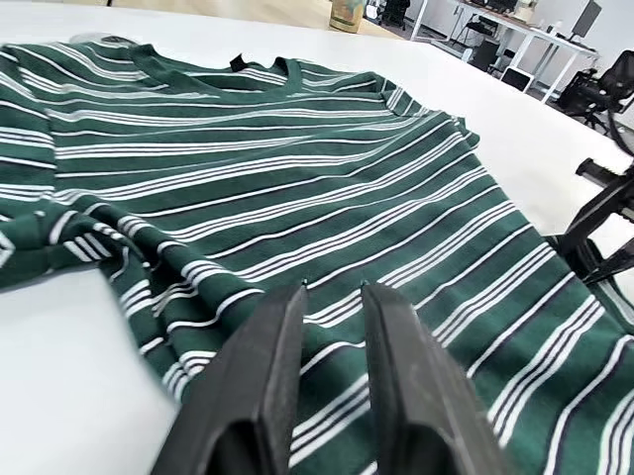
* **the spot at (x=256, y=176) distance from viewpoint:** 0.198 meters.
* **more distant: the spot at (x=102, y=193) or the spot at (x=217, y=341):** The spot at (x=102, y=193).
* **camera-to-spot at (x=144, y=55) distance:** 0.270 meters.
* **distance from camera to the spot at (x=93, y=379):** 0.105 meters.
